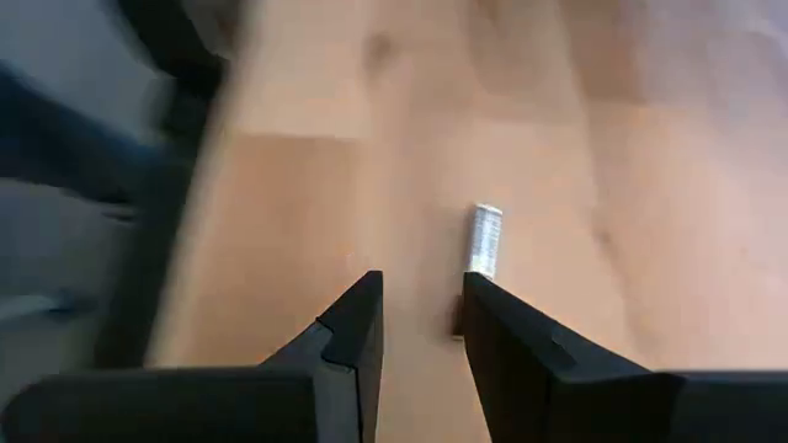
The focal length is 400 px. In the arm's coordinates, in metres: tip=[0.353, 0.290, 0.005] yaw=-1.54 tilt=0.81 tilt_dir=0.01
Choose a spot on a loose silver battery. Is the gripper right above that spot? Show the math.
Loose silver battery: at (484, 240)
Going straight down, the gripper lands at: (427, 301)
Error right in the image ≈ 0.019 m
Error up in the image ≈ 0.021 m
Image right, in the arm's axes = (cos(yaw), sin(yaw)) = (cos(-1.54), sin(-1.54)) = (0.031, -1.000)
Image up, in the arm's axes = (-sin(yaw), cos(yaw)) = (1.000, 0.031)
Move = error right × image right + error up × image up = 0.019 × (0.031, -1.000) + 0.021 × (1.000, 0.031) = (0.022, -0.018) m
Goal = tip + move = (0.353, 0.290) + (0.022, -0.018) = (0.375, 0.272) m
Length of the move = √(0.022² + (-0.018)²) = 0.028 m
Lined up (within 0.02 m)? 0.028 ≥ 0.02, so no
